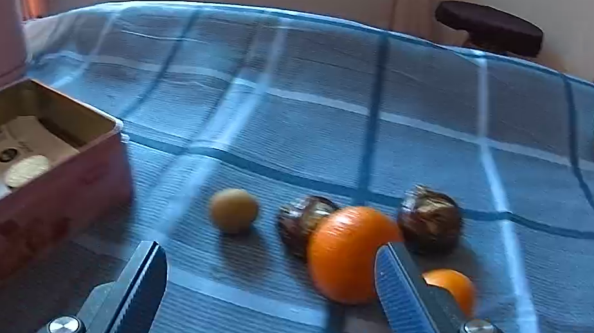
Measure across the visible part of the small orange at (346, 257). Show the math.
Actual span ≈ 4.7 cm
Edges: (329, 298), (369, 207)
Span in pixels = √((369 − 329)² + (298 − 207)²) = 99 px
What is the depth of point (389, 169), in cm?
28.5
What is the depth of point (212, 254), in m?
0.208
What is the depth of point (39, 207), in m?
0.184
